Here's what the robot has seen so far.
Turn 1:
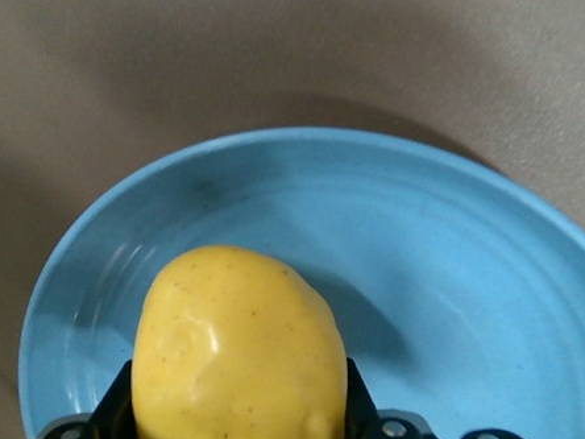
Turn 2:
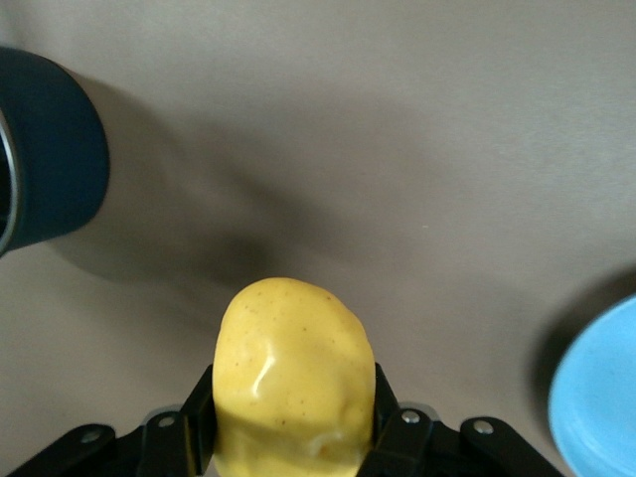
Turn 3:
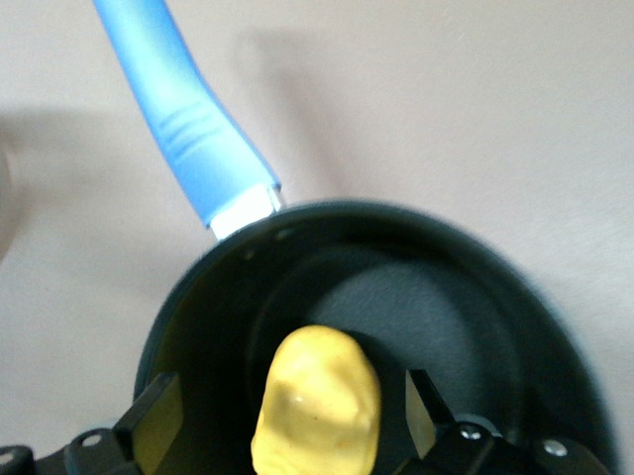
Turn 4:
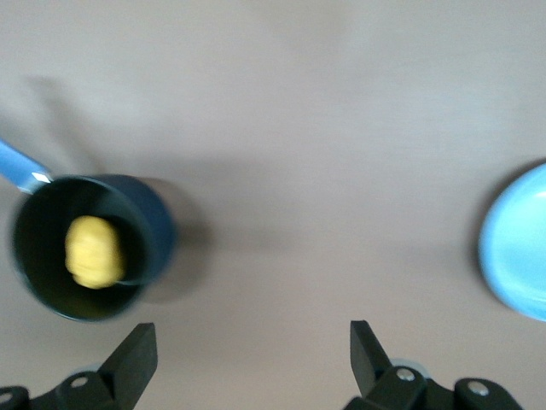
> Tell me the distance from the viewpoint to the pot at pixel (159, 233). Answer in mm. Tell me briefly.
387mm.
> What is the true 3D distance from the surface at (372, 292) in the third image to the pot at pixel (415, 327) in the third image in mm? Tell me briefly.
My estimate is 29mm.
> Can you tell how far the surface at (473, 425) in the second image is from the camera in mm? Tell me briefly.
Around 106mm.
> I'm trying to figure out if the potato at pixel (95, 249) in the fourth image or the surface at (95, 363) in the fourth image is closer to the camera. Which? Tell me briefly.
The closer one is the potato at pixel (95, 249) in the fourth image.
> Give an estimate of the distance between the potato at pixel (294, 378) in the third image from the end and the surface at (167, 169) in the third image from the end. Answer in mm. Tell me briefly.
I'd say 246mm.
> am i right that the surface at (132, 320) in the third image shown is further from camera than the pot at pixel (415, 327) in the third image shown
yes
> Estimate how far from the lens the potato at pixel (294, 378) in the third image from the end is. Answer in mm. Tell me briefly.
It's 122mm away.
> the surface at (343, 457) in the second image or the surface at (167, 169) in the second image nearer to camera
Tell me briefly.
The nearer one is the surface at (343, 457) in the second image.
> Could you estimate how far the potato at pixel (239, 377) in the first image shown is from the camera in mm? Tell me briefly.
Roughly 116mm.
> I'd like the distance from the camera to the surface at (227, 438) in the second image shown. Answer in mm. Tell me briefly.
Looks like 127mm.
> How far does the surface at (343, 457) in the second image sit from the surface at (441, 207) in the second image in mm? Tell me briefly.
About 187mm, straight-line.
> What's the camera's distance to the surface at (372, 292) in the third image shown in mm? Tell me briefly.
It's 214mm away.
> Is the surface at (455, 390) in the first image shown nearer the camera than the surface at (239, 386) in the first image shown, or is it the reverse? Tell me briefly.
The surface at (239, 386) in the first image shown is closer to the camera.
